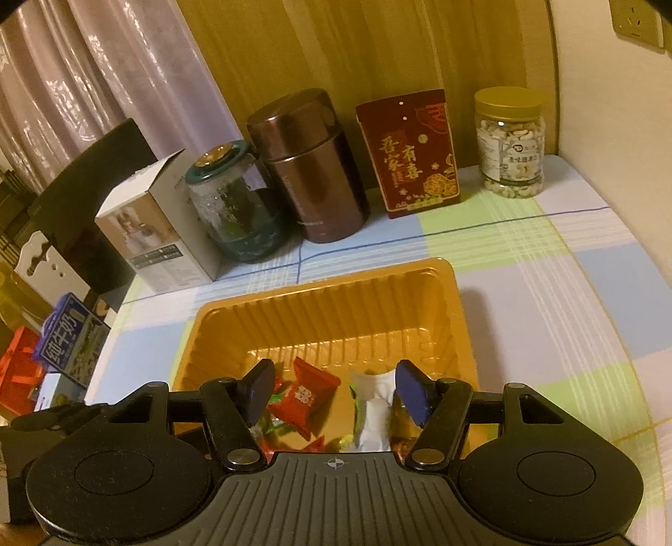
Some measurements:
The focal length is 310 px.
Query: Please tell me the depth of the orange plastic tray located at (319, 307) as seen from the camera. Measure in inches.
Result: 12.0
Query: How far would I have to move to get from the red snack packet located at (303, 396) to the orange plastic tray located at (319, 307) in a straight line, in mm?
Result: 88
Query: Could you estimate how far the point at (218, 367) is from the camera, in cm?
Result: 32.0
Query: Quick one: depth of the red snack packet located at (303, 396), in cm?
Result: 26.2
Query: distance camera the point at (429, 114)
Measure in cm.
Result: 30.9
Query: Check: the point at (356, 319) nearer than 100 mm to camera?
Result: Nope
